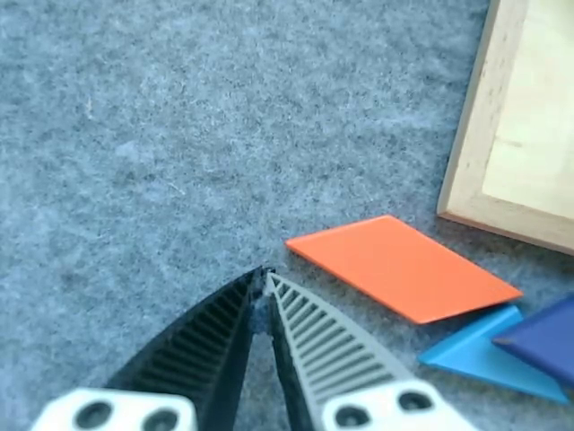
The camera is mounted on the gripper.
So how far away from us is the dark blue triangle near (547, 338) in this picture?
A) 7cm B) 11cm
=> B)
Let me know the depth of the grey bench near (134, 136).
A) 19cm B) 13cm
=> B)
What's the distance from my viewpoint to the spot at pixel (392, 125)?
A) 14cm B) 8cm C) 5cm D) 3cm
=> A)
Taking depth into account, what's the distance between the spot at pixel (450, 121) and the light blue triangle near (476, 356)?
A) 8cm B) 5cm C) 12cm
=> A)
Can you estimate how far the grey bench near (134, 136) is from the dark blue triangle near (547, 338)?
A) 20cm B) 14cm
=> B)
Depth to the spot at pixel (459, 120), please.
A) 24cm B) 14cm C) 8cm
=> B)
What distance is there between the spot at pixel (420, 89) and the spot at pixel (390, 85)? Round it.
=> 1cm
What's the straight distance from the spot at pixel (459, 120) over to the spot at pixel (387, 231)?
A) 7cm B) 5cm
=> B)
